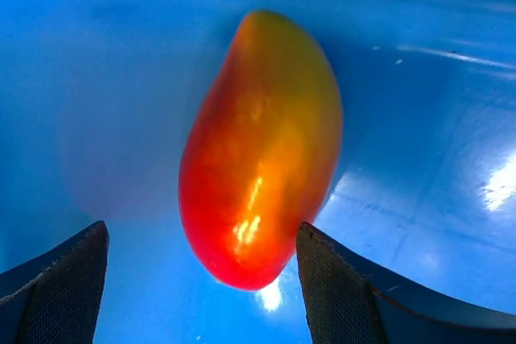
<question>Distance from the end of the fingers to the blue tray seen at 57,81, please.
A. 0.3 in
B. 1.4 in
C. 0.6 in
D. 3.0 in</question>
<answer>D</answer>
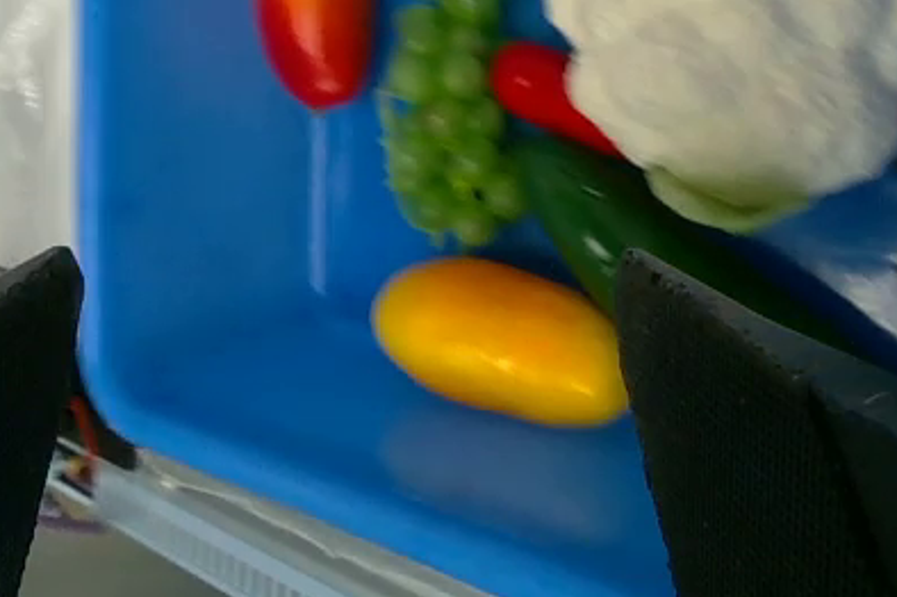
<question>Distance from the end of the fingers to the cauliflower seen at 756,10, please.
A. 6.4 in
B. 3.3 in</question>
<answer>A</answer>
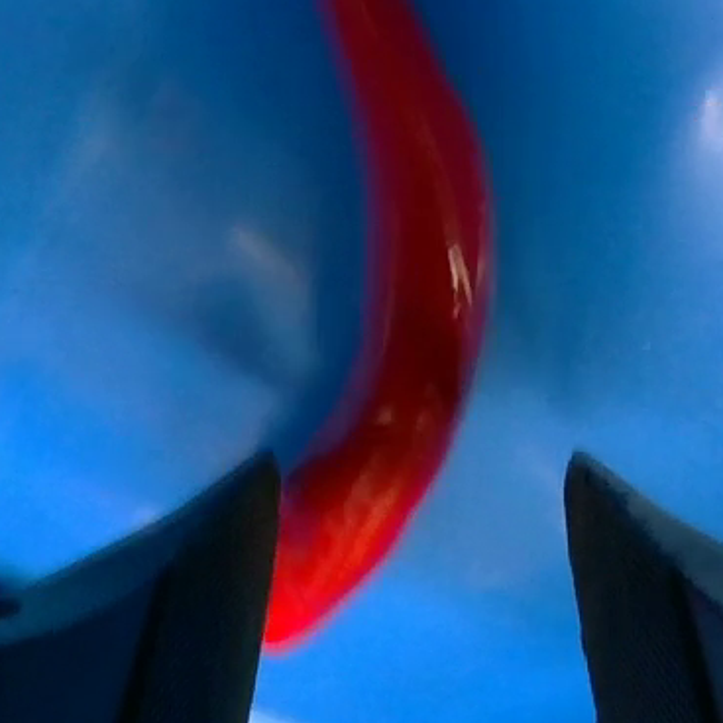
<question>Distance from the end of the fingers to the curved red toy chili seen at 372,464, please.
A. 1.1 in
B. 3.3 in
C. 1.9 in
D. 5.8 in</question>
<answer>A</answer>
